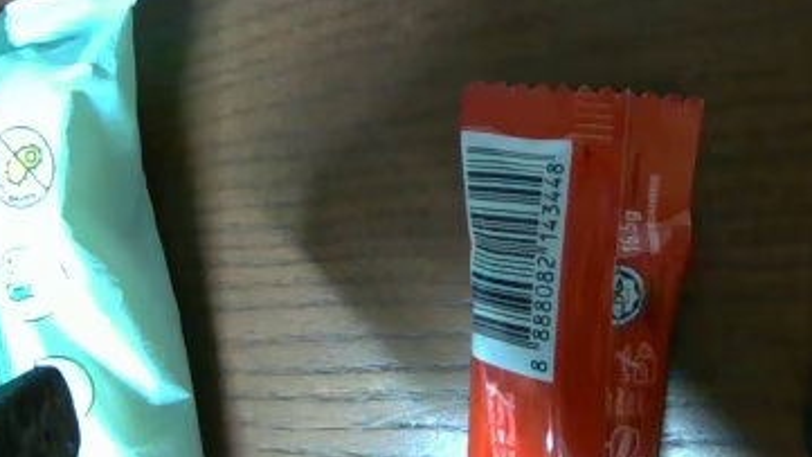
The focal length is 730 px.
**Suppose a robot must pull the teal pack, not push it, so it ends up further off-centre in the image. Which side of the teal pack should the gripper hold, left or right?
[a] left
[b] right**
[a] left

**From the camera's view, if a tape measure were pulled out from the teal pack to reach the gripper, which way would it extend, right or left?
[a] left
[b] right**
[b] right

**If the screen darkens row by row starting at the bottom, which of the red sachet seen at (576, 154) or the teal pack goes dark first?
[a] the teal pack
[b] the red sachet**
[a] the teal pack

